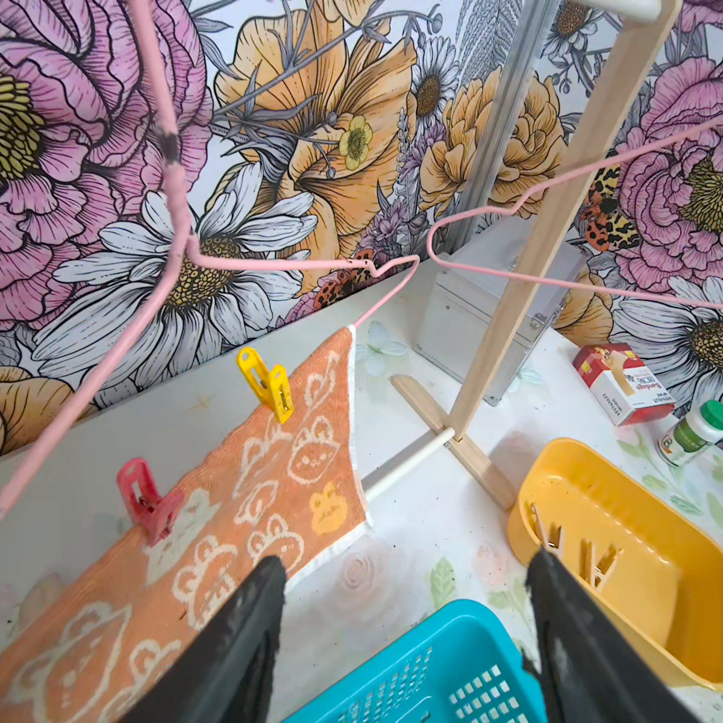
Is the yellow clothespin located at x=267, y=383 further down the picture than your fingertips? No.
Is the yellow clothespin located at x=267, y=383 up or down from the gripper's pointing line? down
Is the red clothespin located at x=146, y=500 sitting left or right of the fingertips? left
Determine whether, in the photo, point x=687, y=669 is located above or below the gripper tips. Below.
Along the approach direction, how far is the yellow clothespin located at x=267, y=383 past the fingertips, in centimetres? 13.6
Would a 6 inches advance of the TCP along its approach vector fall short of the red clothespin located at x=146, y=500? No.
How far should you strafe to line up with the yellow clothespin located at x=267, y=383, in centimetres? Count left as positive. 8.3
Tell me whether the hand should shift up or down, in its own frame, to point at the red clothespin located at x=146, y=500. down
